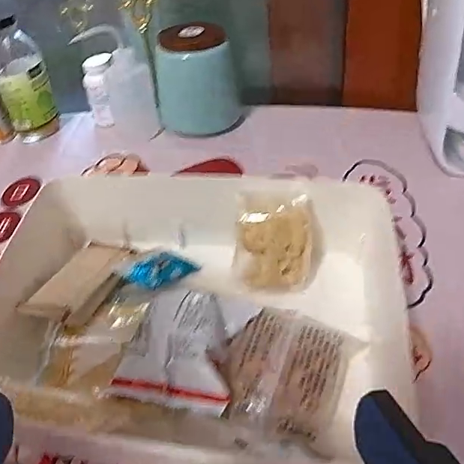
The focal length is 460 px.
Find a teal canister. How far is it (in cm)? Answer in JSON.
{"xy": [196, 73], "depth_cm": 52.9}
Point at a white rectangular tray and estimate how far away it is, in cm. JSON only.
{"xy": [354, 292], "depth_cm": 39.5}
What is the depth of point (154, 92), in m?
0.582
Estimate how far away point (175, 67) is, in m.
0.530
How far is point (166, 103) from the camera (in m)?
0.579
